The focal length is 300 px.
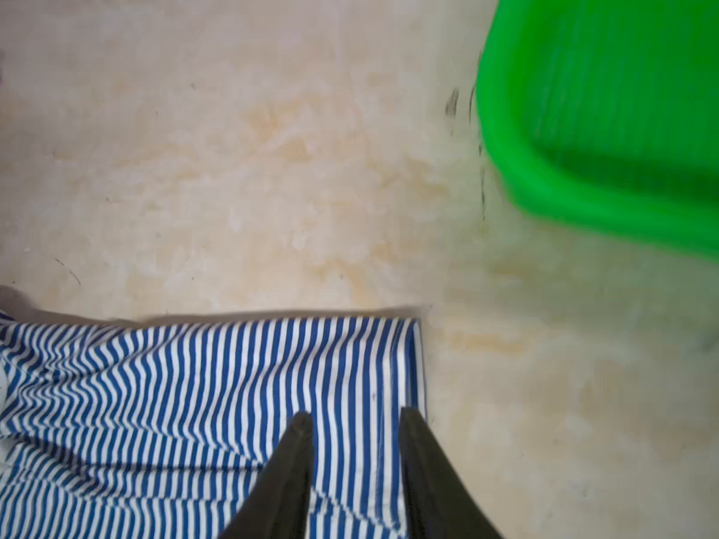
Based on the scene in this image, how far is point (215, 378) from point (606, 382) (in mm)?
274

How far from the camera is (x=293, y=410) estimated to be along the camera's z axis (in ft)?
0.715

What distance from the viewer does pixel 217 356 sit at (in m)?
0.236

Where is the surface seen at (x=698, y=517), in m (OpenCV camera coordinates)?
(0.193, 0.133, 0.178)

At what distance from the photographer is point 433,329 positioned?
222mm

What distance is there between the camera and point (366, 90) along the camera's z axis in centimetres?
27.2

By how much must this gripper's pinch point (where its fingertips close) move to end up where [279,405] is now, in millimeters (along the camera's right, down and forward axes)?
(-55, 43, 124)

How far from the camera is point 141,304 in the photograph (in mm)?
269

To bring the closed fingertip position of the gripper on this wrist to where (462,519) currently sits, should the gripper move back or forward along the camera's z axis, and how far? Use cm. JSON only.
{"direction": "back", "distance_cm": 3.7}

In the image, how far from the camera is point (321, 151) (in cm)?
26.7

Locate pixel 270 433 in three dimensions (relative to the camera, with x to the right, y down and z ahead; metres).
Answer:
(-0.064, 0.110, 0.219)

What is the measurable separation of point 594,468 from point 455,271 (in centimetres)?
14.0

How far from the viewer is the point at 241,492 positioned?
8.50 inches

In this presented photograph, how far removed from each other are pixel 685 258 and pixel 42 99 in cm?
63.3

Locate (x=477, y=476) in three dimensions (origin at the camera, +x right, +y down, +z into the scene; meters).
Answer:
(0.076, 0.126, 0.200)

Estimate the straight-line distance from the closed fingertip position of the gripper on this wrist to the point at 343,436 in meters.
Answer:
0.126

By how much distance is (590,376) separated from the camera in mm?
200

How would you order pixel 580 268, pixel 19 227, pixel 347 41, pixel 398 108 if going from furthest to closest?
1. pixel 19 227
2. pixel 347 41
3. pixel 398 108
4. pixel 580 268

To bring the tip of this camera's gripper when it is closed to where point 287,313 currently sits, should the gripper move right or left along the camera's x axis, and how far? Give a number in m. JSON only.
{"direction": "left", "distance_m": 0.055}

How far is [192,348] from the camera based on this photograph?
0.239 m

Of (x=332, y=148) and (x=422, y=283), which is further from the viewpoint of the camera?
(x=332, y=148)

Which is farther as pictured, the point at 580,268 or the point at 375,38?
the point at 375,38

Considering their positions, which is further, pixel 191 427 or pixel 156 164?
pixel 156 164

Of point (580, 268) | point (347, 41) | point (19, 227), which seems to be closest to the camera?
point (580, 268)

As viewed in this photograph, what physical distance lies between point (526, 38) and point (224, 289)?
0.857 ft

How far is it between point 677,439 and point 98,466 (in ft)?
1.346

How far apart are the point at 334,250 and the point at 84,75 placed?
0.370 meters
